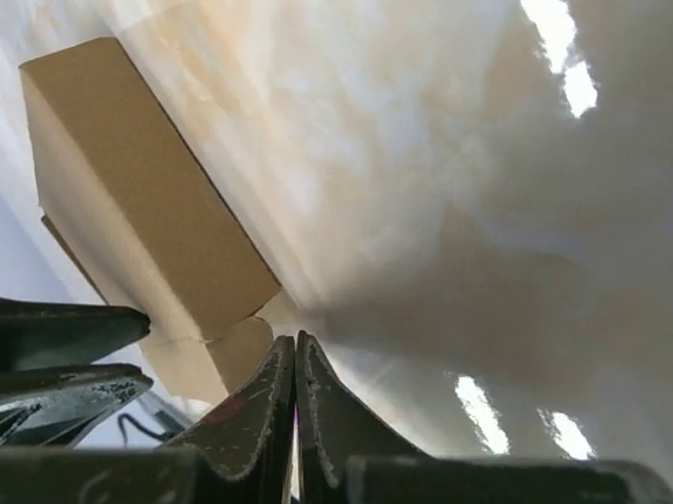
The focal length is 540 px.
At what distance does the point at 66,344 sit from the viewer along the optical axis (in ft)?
0.625

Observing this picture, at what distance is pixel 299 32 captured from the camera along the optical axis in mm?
87

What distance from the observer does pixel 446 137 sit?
0.076 m

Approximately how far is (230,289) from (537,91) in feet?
0.326

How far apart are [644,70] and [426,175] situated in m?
0.034

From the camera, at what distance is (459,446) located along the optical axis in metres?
0.122

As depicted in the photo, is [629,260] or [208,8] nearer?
[629,260]

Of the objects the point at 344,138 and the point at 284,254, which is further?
the point at 284,254

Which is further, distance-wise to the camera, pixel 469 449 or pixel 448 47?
pixel 469 449

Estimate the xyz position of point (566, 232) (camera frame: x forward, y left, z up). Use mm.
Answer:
(70, -29, 2)

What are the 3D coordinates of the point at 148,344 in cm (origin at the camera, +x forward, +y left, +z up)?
(21.8, 7.8, -3.8)

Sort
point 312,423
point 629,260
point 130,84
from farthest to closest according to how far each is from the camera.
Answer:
1. point 130,84
2. point 312,423
3. point 629,260

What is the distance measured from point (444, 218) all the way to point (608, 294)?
0.085 ft

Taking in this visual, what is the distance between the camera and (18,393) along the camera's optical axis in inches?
6.27

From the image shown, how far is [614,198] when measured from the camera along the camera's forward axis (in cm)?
6.2

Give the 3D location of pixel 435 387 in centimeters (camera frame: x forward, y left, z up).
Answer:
(11.6, -2.1, -2.9)

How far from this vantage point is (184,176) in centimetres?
14.2

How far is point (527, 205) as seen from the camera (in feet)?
0.237

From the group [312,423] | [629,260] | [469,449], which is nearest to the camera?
[629,260]

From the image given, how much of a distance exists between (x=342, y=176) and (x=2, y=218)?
0.784 meters

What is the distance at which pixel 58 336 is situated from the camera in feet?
0.612

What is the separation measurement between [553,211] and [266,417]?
5.3 cm

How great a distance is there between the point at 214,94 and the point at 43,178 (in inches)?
4.10
